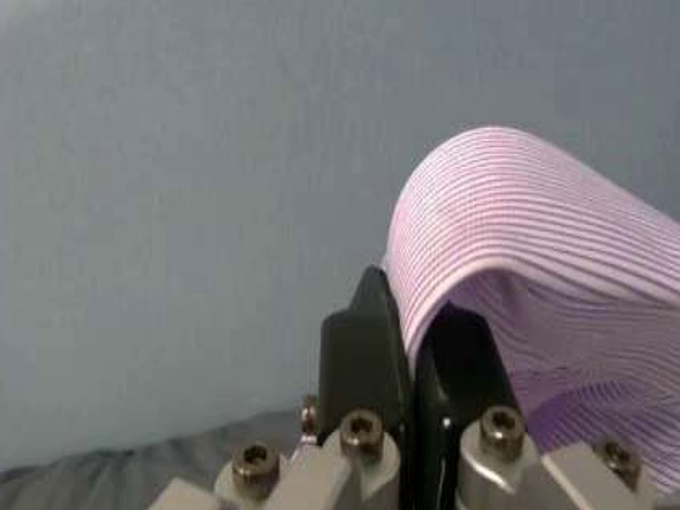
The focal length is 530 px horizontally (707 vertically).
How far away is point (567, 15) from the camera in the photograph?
0.387 meters

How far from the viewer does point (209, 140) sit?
44.1 centimetres

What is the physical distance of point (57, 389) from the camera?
561 mm

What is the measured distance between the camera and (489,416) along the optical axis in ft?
0.306

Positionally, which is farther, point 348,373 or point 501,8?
point 501,8

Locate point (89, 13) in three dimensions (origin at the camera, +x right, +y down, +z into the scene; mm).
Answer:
(-190, -137, 407)

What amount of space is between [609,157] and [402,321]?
1.222 feet

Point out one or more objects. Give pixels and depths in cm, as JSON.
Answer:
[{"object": "striped cloth", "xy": [588, 287], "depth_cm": 11.6}]

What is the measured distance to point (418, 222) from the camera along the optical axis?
131 millimetres

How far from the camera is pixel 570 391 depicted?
14.3cm

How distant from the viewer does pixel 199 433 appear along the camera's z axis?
0.565m

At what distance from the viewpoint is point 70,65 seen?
1.388ft

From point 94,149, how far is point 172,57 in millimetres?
98

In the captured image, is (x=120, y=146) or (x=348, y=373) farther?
(x=120, y=146)

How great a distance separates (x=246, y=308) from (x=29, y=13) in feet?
0.820

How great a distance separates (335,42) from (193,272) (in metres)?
0.209

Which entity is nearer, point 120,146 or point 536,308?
point 536,308

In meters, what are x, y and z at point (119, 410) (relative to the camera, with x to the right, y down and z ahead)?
(-0.244, 0.129, 0.569)
